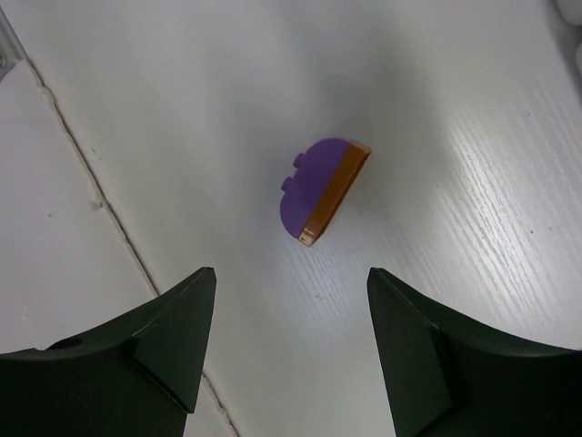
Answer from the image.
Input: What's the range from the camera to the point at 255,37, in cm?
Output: I'd say 22.1 cm.
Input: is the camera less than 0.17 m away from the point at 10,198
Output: no
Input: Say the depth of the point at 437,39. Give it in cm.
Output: The point at 437,39 sits about 19.1 cm away.
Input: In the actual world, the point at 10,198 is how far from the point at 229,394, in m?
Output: Estimated: 0.257 m.
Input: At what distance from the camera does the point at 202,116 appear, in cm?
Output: I'd say 24.4 cm.
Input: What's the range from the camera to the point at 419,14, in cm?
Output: Looks like 19.1 cm.
